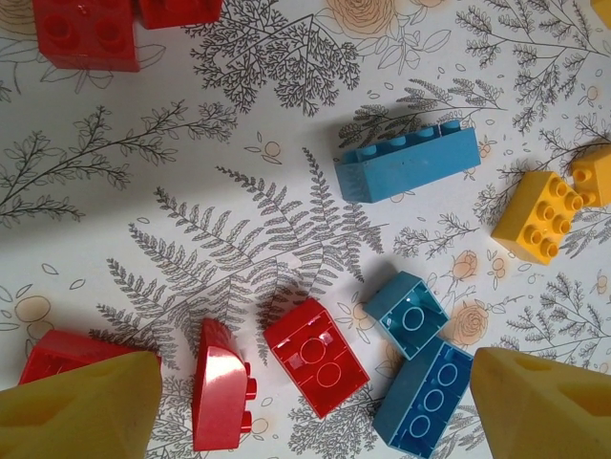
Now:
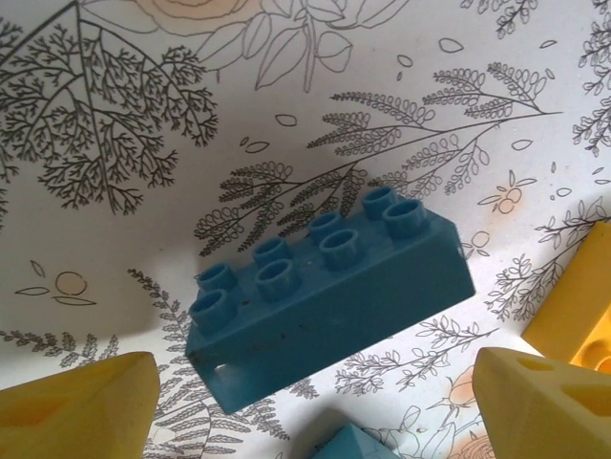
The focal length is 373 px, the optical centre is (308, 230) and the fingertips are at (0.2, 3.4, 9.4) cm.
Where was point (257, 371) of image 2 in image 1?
[392, 177]
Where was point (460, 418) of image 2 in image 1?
[458, 288]
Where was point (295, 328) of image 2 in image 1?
[408, 160]
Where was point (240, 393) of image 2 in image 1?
[383, 186]
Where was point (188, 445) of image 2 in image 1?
[307, 273]
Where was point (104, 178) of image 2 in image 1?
[303, 95]
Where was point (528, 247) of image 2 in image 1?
[493, 179]
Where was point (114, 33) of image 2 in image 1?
[324, 30]
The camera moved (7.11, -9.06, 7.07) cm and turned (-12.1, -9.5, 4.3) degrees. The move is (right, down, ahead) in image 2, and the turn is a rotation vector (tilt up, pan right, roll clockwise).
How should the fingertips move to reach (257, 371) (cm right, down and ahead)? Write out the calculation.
Match in image 1: (392, 177)
Lens distortion: small
With the camera's turn undone = (392, 177) rotated by (12.1, 9.5, -4.3) degrees = (460, 78)
Parallax in y = 78 - 371 = -293 px
Pixels from centre = 78 - 230 = -152 px
Depth = (focal length * move down - pixels from centre * move ahead) / parallax = (373 * (-9.06) - (-152) * 7.07) / (-293) = (-3379.38 - (-1074.64)) / (-293) = -2304.74 / (-293) = 7.9 cm
Right of the camera = (x - centre x) * depth / focal length = (257 - 308) * 7.9 / 373 = -1.1 cm
Down from the camera = (y - centre y) * depth / focal length = (371 - 230) * 7.9 / 373 = 3.0 cm
From the fingertips = (right, down, depth) - fingertips = (-1.1, 3.0, 7.9) - (0.2, 3.4, 9.4) = (-1.3, -0.4, -1.5) cm
Between the fingers? maybe
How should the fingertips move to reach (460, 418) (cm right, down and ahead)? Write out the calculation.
Match in image 1: (458, 288)
Lens distortion: small
With the camera's turn undone = (458, 288) rotated by (12.1, 9.5, -4.3) degrees = (536, 195)
Parallax in y = 195 - 418 = -223 px
Pixels from centre = 195 - 230 = -35 px
Depth = (focal length * move down - pixels from centre * move ahead) / parallax = (373 * (-9.06) - (-35) * 7.07) / (-223) = (-3379.38 - (-247.45)) / (-223) = -3131.93 / (-223) = 14.0 cm
Right of the camera = (x - centre x) * depth / focal length = (460 - 308) * 14.0 / 373 = 5.7 cm
Down from the camera = (y - centre y) * depth / focal length = (418 - 230) * 14.0 / 373 = 7.1 cm
From the fingertips = (right, down, depth) - fingertips = (5.7, 7.1, 14.0) - (0.2, 3.4, 9.4) = (5.5, 3.7, 4.6) cm
Between the fingers? no
